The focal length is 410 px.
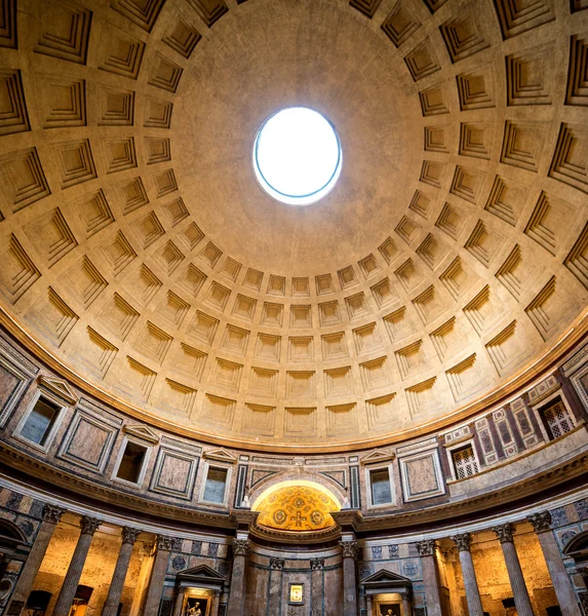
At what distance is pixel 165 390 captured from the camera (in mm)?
24297

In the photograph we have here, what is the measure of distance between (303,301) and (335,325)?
2.69 meters

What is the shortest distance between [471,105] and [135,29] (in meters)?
14.6

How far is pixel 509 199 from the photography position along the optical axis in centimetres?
1966

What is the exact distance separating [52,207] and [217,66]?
33.2ft

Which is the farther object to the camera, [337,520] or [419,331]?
[419,331]

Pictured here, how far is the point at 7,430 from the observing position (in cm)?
1683

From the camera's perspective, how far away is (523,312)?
19.8m

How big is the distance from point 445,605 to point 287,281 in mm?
18646

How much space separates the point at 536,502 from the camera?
53.3 ft

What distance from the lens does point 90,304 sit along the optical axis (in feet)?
71.8

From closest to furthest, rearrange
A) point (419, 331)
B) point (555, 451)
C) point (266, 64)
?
point (555, 451) < point (266, 64) < point (419, 331)

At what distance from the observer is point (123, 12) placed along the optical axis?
15.9m

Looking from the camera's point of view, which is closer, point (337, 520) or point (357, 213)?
point (337, 520)

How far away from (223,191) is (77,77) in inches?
358

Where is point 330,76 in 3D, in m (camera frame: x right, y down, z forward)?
(1.80, -11.25, 19.92)

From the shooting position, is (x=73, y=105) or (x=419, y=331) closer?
(x=73, y=105)

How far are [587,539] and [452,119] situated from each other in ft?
58.4

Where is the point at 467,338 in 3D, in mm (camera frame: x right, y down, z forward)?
(9530, 1663, 22516)

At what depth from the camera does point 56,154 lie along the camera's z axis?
719 inches

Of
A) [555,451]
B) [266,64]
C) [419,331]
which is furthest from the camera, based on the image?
[419,331]

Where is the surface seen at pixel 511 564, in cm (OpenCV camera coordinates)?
(847, 996, 1595)

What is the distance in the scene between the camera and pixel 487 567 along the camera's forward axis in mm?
19500
